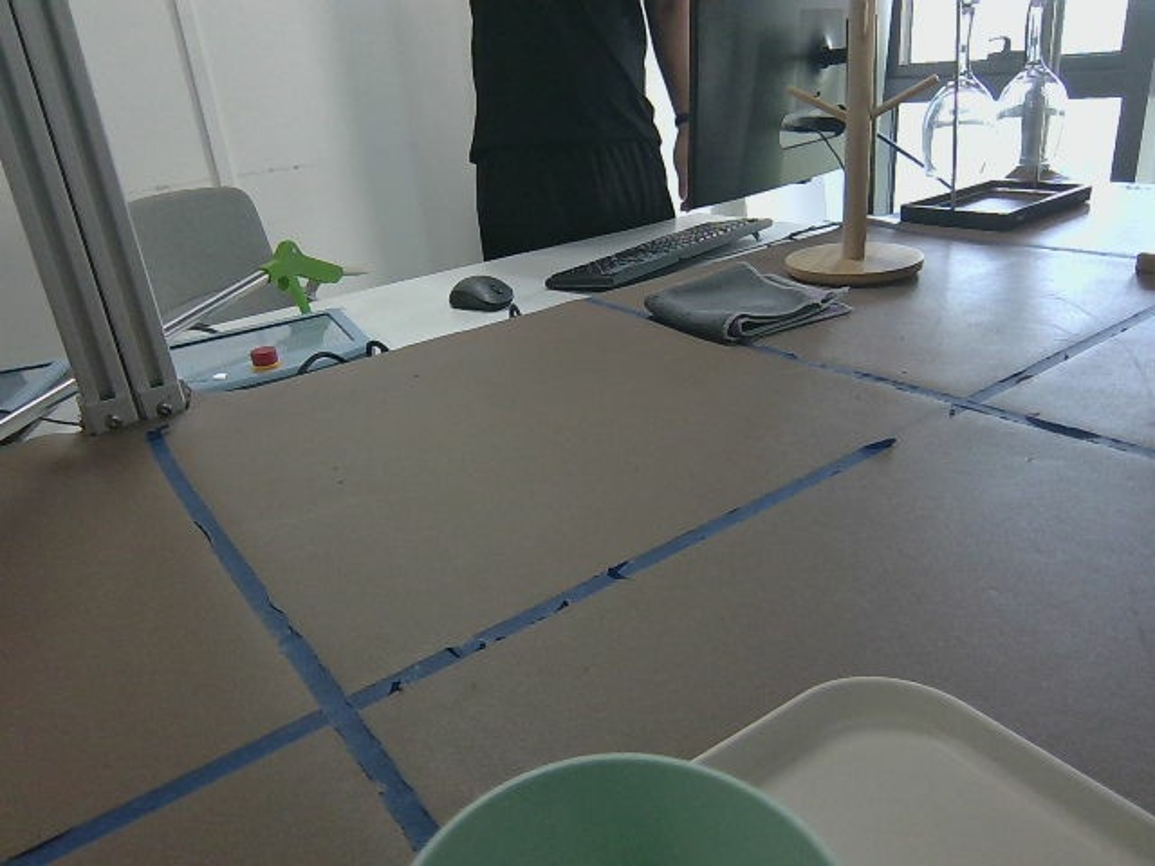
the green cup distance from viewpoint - 8 inches
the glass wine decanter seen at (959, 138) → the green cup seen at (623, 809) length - 42 inches
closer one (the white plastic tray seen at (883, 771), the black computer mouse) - the white plastic tray
